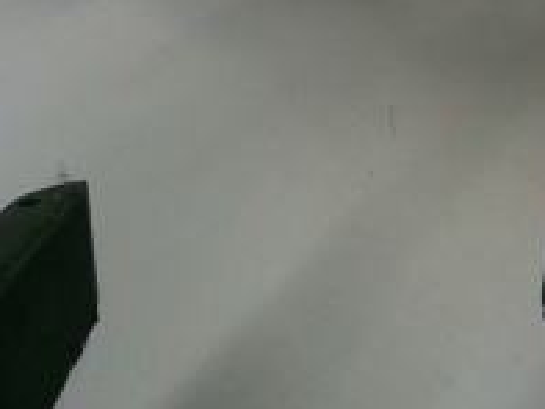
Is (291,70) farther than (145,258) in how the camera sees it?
Yes

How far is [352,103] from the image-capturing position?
0.676 feet

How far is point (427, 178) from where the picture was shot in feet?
0.626

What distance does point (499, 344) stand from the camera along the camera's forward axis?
0.160 metres

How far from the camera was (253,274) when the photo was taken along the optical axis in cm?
16.3

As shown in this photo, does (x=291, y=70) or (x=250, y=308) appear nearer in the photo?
(x=250, y=308)

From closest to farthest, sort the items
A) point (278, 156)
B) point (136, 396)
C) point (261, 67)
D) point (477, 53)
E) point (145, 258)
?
1. point (136, 396)
2. point (145, 258)
3. point (278, 156)
4. point (261, 67)
5. point (477, 53)

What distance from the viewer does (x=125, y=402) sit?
14.1 cm

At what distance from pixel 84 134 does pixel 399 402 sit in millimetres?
118

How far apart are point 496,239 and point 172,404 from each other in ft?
0.343

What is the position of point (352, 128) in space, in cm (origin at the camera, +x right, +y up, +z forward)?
(2.7, 2.5, 19.9)

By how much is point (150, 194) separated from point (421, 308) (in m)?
0.082

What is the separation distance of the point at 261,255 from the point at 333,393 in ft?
0.135

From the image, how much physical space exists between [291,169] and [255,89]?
3.6cm

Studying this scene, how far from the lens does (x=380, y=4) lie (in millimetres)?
241

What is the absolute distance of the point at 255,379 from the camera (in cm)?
14.7

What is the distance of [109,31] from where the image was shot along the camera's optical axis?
0.212 m

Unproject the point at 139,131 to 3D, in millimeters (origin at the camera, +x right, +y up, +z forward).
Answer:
(-41, 23, 187)

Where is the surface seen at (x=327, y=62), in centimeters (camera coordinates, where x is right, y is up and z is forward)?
(2.0, 5.2, 21.7)

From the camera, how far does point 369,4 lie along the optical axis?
24.0cm

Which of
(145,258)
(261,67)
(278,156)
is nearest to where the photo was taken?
(145,258)

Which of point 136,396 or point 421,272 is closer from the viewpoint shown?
point 136,396

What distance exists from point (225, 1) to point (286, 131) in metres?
0.070
